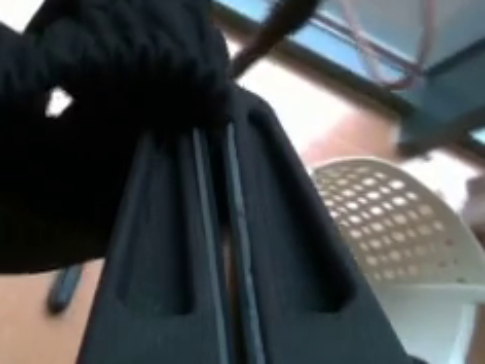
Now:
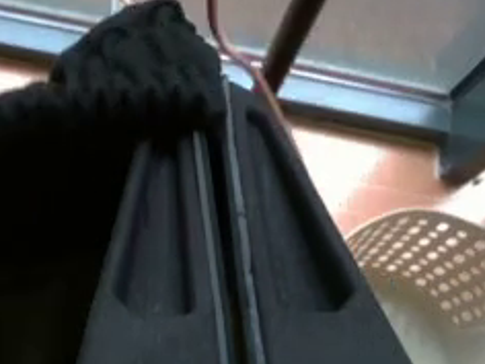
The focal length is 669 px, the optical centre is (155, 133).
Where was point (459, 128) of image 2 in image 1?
[426, 105]
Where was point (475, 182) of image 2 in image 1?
[425, 158]
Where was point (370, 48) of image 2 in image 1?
[370, 4]
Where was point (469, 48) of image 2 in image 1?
[462, 29]
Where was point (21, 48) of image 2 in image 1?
out of view
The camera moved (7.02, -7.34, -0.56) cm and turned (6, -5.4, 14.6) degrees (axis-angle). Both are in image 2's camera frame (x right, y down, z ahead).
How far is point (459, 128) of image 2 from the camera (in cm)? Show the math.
In image 1: (426, 105)
Lens distortion: small
With the camera's turn undone = (426, 105) rotated by (-6, 5.4, -14.6) degrees = (493, 96)
Disparity in x = 493 − 459 = 34 px
Pixels from centre = 493 − 155 = 338 px
Depth = (focal length × move right − pixels from centre × move ahead) / disparity = (669 × 7.02 − 338 × (-0.56)) / 34 = (4696.38 − (-189.28)) / 34 = 4885.66 / 34 = 143.7 cm
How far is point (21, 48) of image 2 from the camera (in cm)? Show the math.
In image 1: out of view, so can't triangulate
Estimated depth ≈ 144.5 cm
